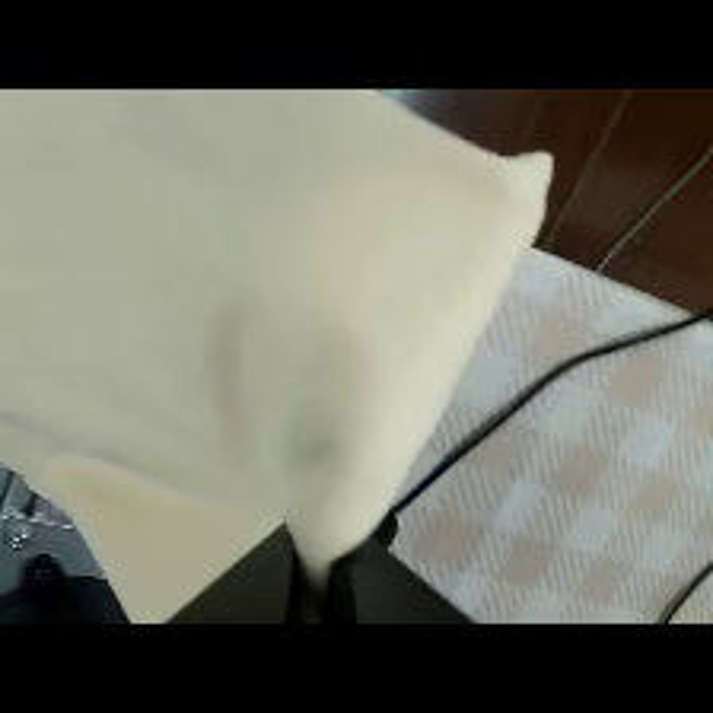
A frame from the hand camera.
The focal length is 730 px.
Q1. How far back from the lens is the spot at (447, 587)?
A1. 503 mm.

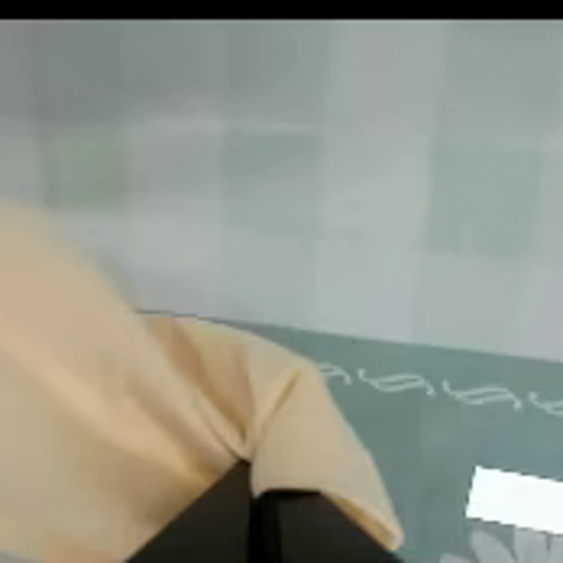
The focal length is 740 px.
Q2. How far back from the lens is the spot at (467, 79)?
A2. 286 mm.

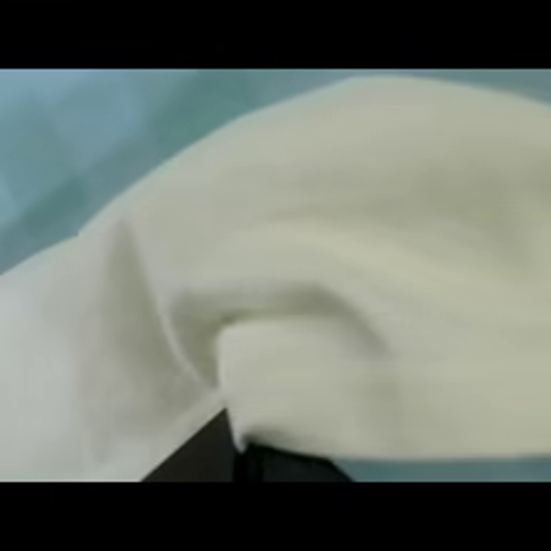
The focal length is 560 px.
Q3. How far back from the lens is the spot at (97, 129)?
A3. 200 mm.

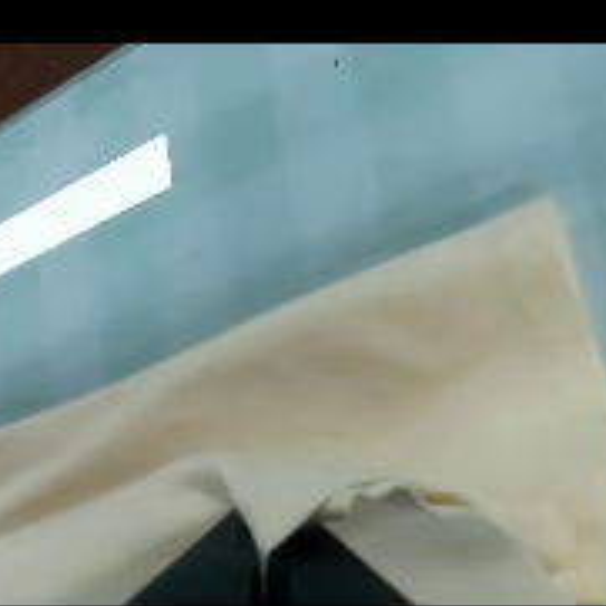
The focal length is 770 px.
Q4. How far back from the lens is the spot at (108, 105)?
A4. 424 mm.

